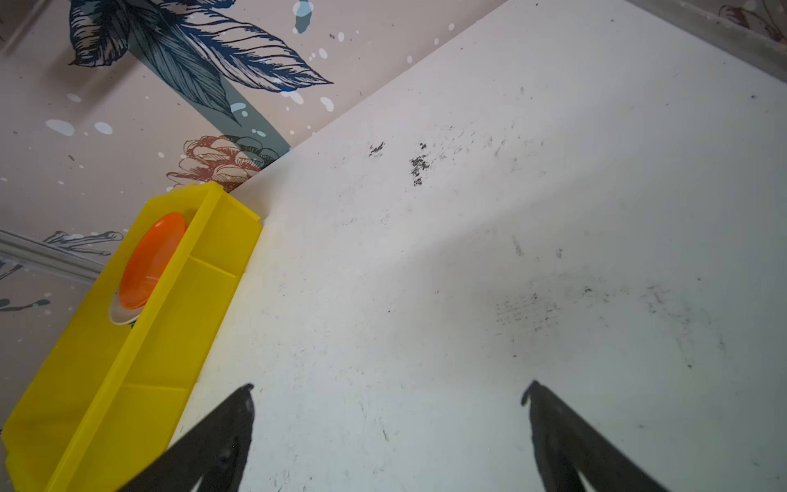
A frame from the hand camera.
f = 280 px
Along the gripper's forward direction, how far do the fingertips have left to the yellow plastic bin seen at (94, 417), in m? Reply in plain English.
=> 0.117 m along the approach axis.
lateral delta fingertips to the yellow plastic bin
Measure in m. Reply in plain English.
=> 0.313 m left, roughly.
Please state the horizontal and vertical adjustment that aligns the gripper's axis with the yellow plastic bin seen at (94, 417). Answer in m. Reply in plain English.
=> Go 0.313 m left and 0.194 m down.
